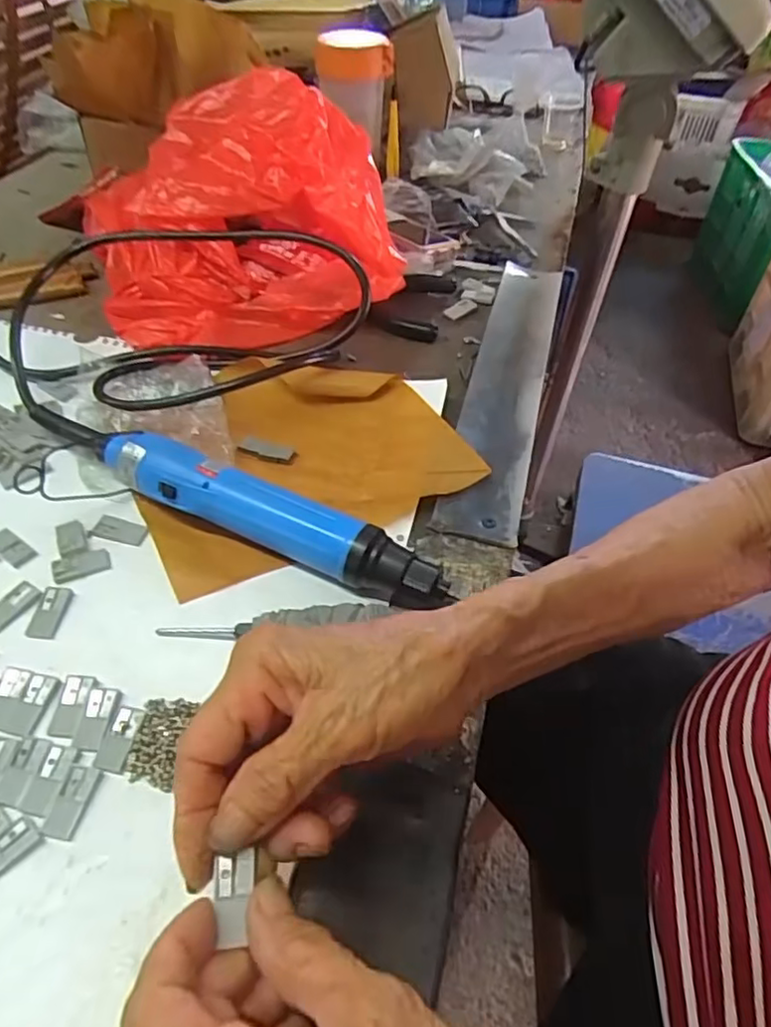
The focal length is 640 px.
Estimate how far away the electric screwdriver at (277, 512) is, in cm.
35.2
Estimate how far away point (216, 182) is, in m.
0.456
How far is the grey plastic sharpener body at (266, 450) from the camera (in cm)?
41.1
